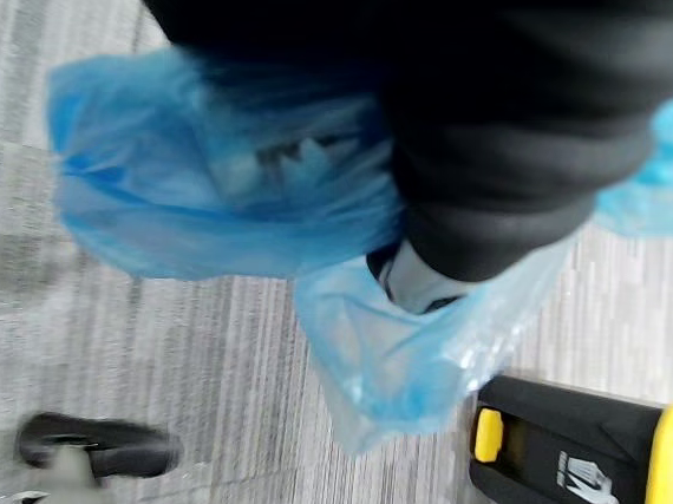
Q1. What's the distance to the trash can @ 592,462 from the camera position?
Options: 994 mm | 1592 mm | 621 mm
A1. 621 mm

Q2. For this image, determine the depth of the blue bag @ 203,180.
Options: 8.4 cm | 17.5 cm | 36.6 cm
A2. 8.4 cm

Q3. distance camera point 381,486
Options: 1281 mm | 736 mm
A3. 736 mm

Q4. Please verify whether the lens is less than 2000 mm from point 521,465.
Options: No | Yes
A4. Yes

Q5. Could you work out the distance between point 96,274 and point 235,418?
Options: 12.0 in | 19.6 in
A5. 12.0 in

